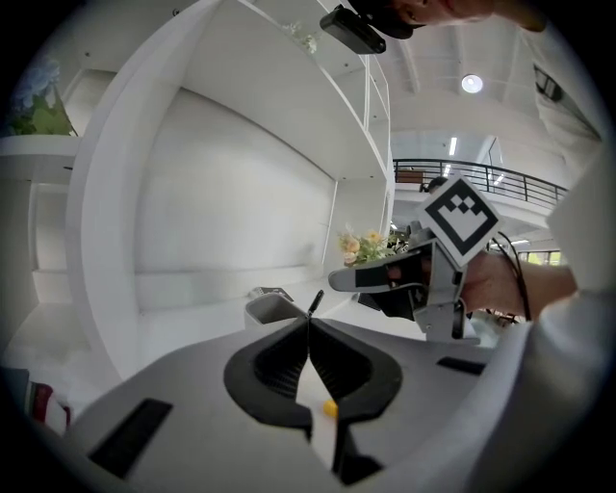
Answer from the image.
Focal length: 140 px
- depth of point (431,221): 9.9 cm.
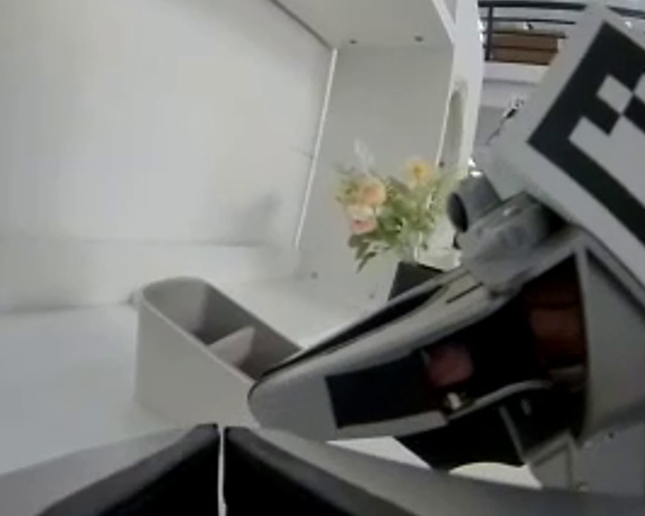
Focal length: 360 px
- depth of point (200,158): 50.9 cm.
